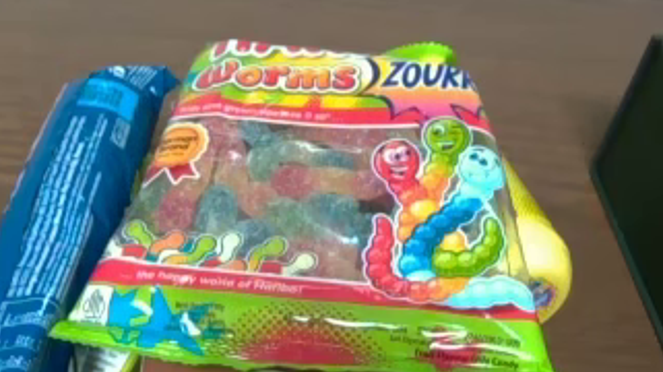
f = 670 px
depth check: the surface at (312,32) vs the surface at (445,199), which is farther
the surface at (312,32)
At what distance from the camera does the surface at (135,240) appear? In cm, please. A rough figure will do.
21 cm
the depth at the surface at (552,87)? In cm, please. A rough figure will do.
41 cm
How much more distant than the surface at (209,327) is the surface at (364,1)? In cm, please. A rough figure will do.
29 cm
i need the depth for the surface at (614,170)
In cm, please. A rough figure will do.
34 cm
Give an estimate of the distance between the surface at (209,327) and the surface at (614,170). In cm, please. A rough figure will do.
23 cm
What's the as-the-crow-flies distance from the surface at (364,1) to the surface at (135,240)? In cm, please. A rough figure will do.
32 cm
